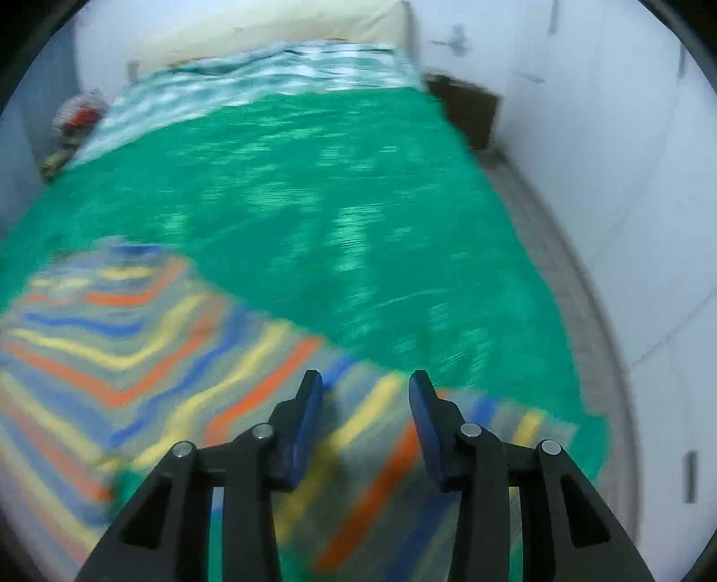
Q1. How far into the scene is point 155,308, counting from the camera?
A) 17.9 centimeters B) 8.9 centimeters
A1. A

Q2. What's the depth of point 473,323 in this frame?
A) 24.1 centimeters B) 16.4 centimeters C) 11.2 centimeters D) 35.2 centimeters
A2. B

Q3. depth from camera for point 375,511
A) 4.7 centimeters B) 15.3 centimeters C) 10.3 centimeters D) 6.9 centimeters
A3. C

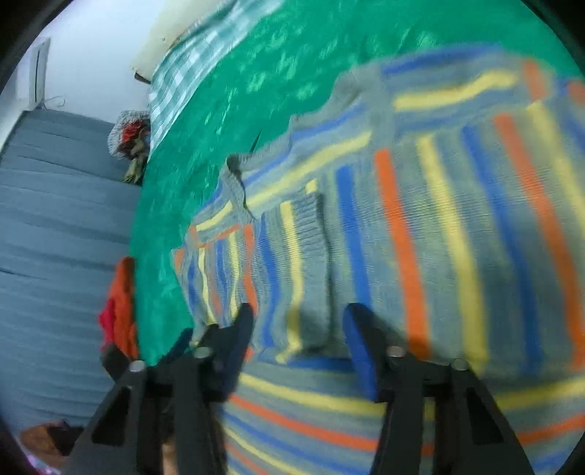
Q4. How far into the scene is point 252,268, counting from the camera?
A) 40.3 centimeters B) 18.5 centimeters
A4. B

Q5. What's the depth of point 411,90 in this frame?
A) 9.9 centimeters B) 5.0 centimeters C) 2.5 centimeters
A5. A

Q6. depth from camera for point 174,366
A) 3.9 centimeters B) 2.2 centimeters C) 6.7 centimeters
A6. C

